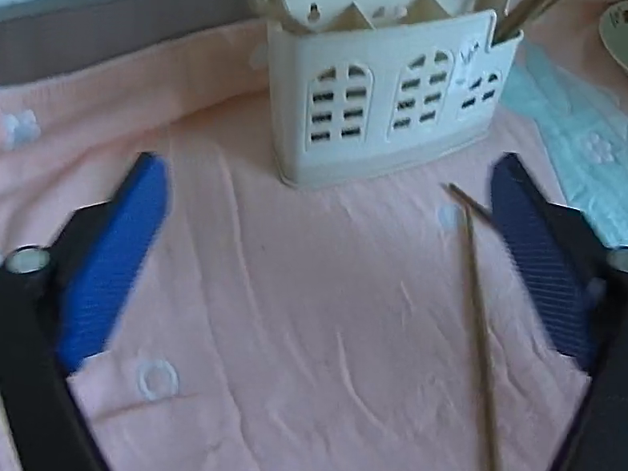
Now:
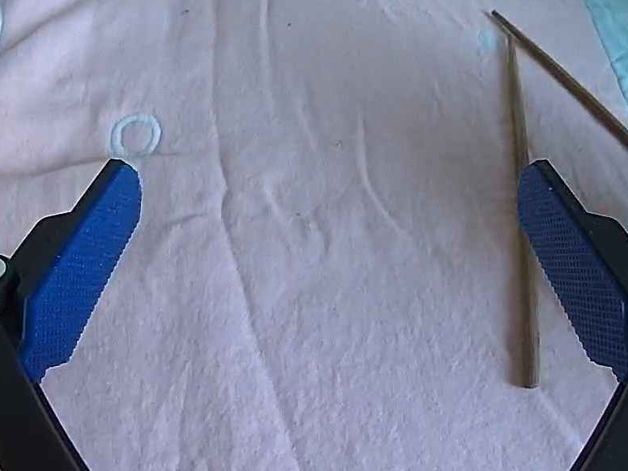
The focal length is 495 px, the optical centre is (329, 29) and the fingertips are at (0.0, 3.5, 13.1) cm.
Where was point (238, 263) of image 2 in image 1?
out of view
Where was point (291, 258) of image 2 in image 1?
[303, 462]
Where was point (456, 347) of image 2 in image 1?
out of view
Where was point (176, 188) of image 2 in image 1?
[202, 421]
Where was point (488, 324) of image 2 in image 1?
out of view
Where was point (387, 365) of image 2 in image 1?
out of view
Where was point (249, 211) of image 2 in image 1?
[263, 433]
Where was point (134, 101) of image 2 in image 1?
[147, 348]
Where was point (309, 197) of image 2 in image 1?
[308, 413]
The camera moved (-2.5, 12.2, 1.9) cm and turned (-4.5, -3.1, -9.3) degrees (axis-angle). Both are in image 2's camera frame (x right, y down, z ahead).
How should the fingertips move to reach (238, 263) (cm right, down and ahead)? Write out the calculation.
Match in image 1: out of view, so can't triangulate
Depth by eye ≈ 18.8 cm
Right of the camera ≈ -3.8 cm
Down from the camera ≈ 9.8 cm
Offset = (right, down, depth) − fingertips = (-3.8, 9.8, 18.8) − (0.0, 3.5, 13.1) = (-3.8, 6.3, 5.7) cm
Is that point where the fingertips would close? no
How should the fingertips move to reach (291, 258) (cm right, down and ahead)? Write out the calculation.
Match in image 1: (303, 462)
Lens distortion: too large to triangulate
Depth by eye ≈ 19.4 cm
Right of the camera ≈ -1.6 cm
Down from the camera ≈ 9.7 cm
Offset = (right, down, depth) − fingertips = (-1.6, 9.7, 19.4) − (0.0, 3.5, 13.1) = (-1.6, 6.2, 6.3) cm
Is that point where the fingertips would close? no
